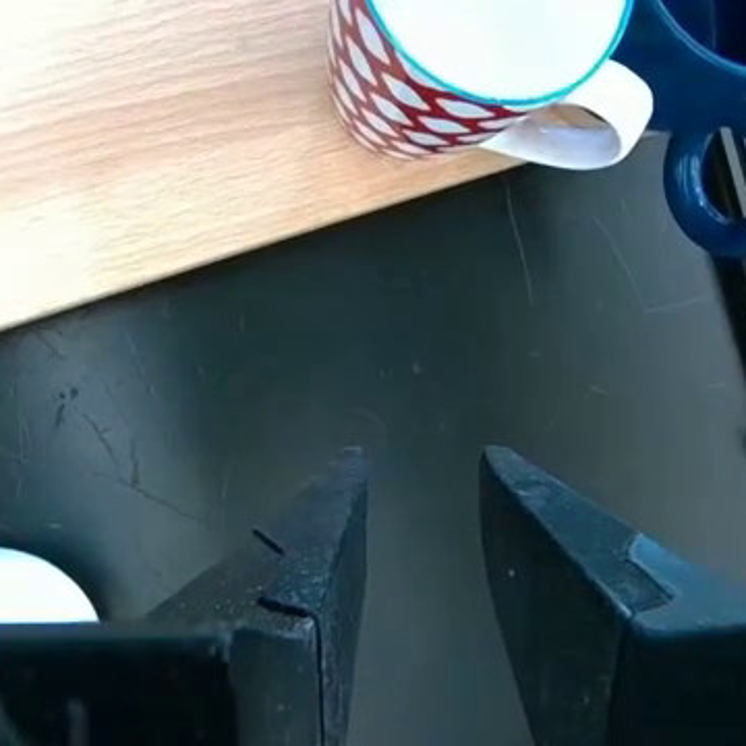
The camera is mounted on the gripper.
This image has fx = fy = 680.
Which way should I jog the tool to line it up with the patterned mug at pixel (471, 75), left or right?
right
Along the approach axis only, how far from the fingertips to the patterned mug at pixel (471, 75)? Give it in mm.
111 mm
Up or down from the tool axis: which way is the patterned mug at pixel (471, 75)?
up
